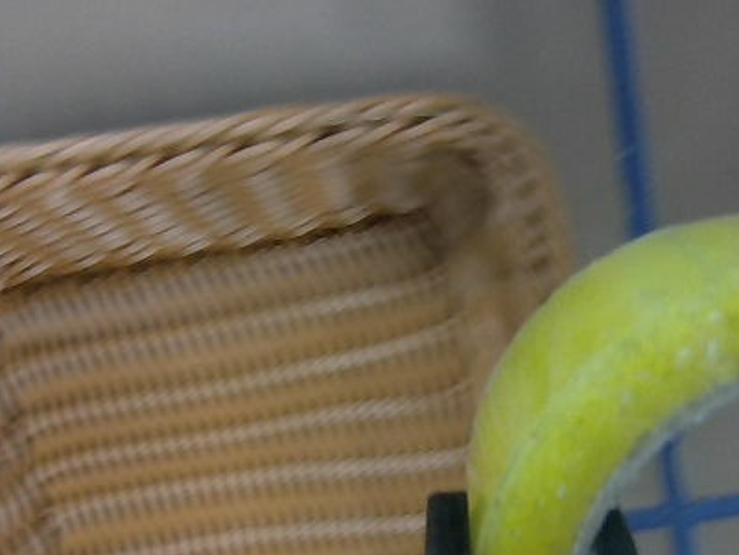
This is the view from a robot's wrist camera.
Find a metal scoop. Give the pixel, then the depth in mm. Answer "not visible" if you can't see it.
not visible

So is the basket at pixel (227,174) further from the camera than 700 mm, would you say? (yes/no)
Answer "not visible" if you can't see it.
No

Locate any tape and estimate the distance from the camera (mm). Answer "not visible" if you can't see it.
(596,393), 120 mm

